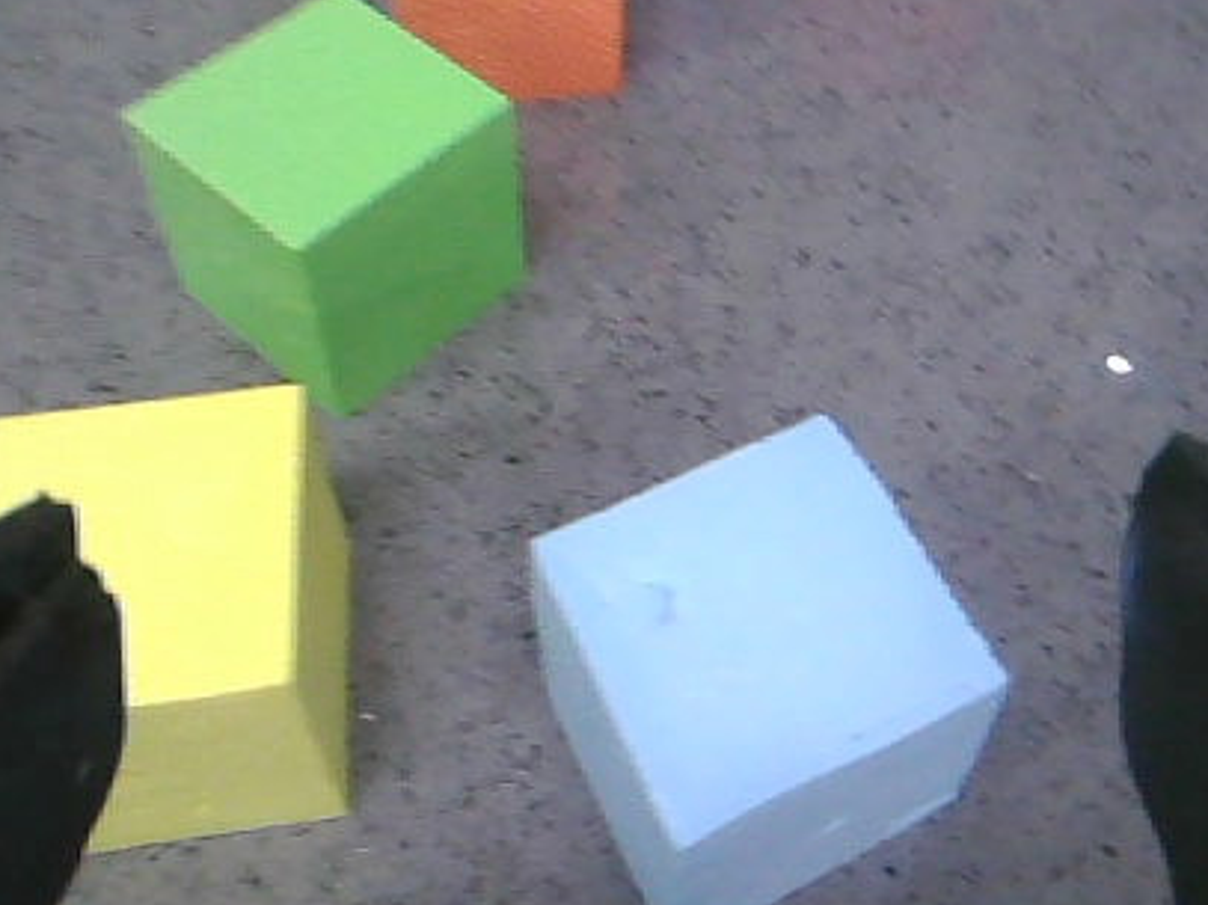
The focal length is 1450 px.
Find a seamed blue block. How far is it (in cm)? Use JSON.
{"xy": [758, 666], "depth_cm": 23.8}
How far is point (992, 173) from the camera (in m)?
0.389
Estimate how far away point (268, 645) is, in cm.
23.7
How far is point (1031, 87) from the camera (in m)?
0.410
